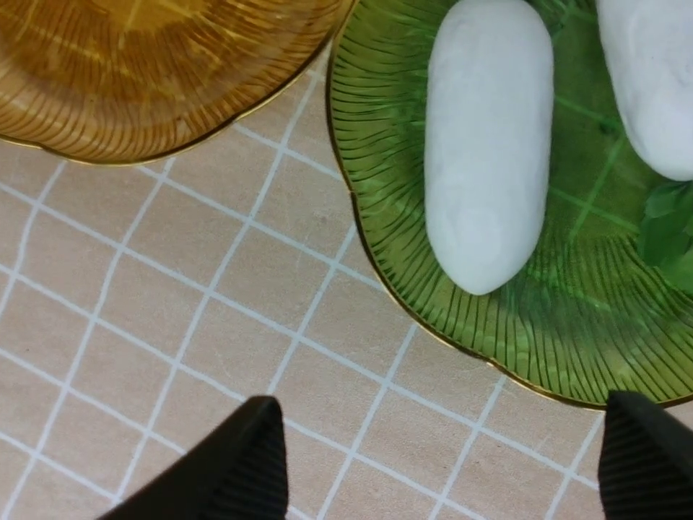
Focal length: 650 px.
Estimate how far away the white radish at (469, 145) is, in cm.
27.3
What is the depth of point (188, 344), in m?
0.323
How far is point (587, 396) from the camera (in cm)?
27.9
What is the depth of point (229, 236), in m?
0.323
